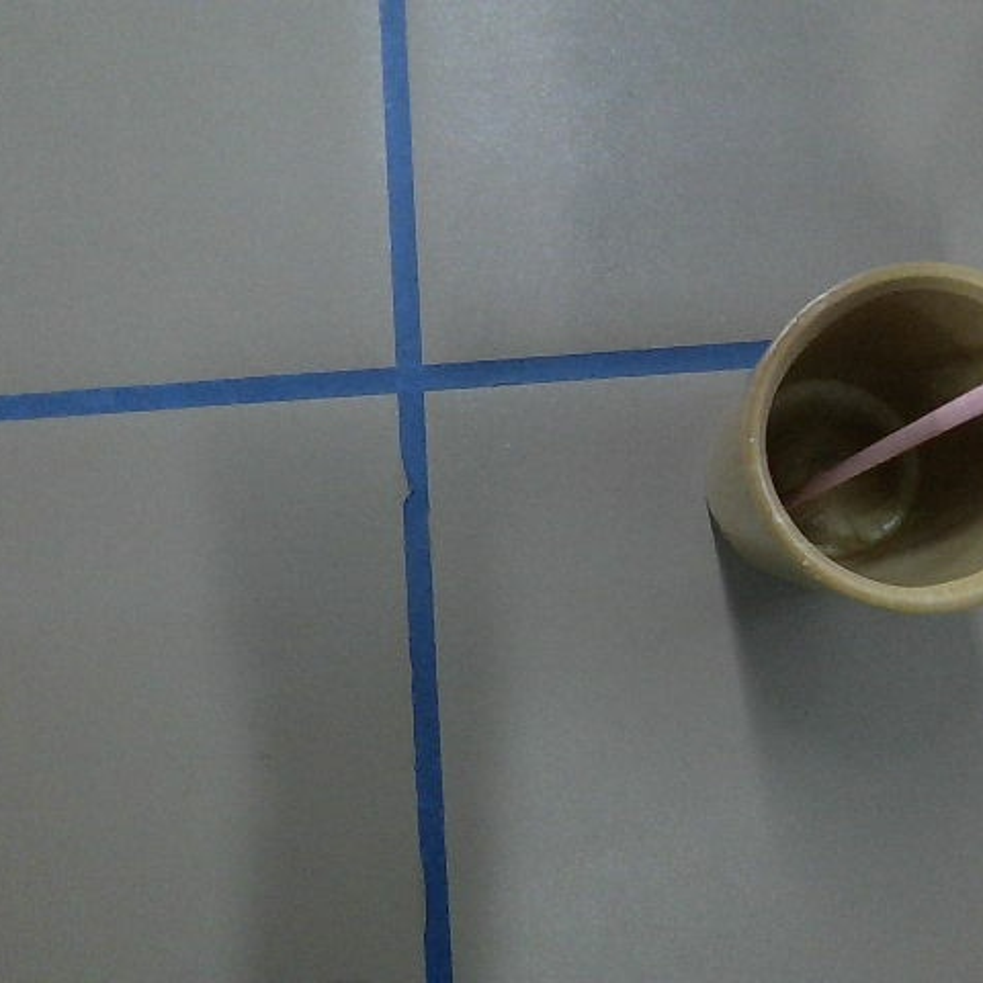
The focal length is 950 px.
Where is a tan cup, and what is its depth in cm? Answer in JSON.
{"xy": [965, 517], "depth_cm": 28.1}
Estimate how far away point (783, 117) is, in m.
0.357
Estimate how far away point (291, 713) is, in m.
0.357
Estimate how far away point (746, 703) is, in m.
0.347
